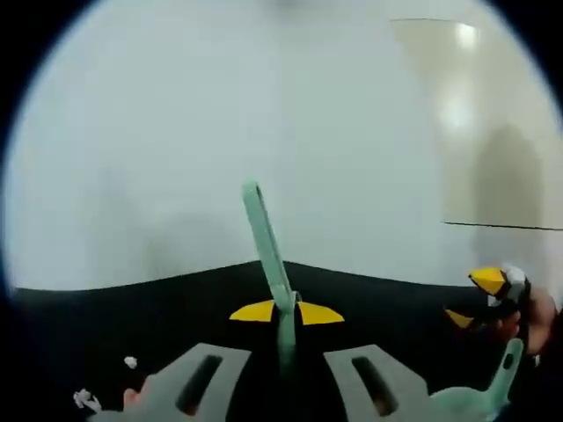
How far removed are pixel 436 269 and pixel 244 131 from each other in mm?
689

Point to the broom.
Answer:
(266, 251)

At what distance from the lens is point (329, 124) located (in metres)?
0.521

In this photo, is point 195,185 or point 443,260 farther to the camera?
point 195,185

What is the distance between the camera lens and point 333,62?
1.595 feet

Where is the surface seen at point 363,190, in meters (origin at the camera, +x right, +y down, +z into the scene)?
(0.204, -0.072, 0.463)

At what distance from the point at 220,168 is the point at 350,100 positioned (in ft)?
1.468

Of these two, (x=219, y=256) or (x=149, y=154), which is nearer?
(x=149, y=154)

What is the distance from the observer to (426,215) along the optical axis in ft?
1.170

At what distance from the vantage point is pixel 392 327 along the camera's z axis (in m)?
0.207

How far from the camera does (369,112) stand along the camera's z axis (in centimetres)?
43.6

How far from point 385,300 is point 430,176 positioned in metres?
0.308

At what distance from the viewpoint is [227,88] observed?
1.562 feet

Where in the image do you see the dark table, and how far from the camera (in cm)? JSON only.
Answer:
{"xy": [158, 308], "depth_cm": 23.6}

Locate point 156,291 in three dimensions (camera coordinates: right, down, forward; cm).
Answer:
(-27.5, 15.6, 29.6)

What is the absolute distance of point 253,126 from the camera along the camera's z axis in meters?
0.584

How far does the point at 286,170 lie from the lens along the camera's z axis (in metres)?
0.633

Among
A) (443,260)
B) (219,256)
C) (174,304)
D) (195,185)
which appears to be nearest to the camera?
(174,304)

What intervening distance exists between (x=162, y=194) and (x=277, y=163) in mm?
416
